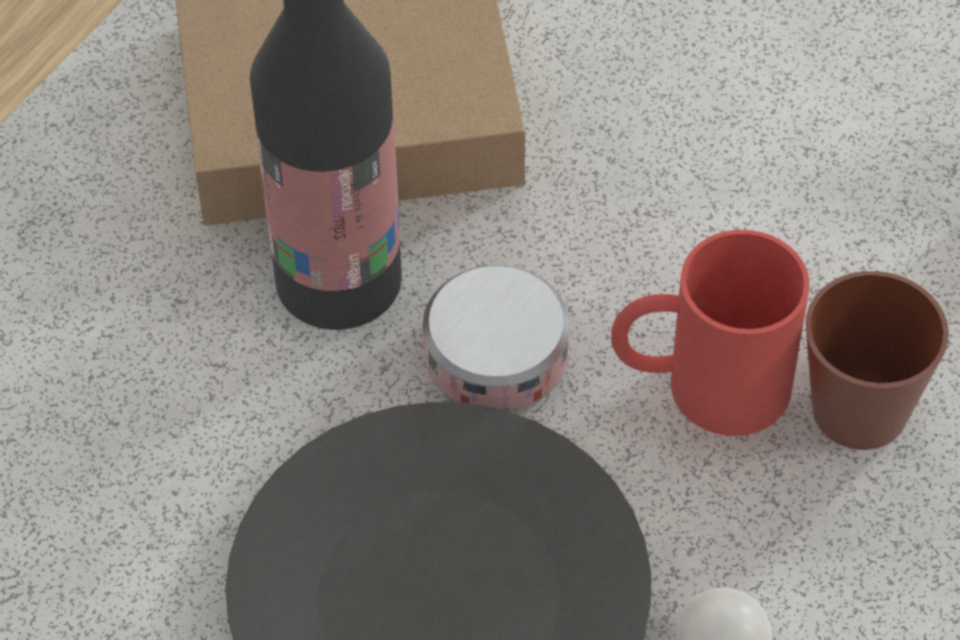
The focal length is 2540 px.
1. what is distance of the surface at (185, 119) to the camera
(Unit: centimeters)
159 cm
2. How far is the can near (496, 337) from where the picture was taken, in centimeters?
145 cm
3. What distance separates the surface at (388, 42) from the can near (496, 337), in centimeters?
22 cm
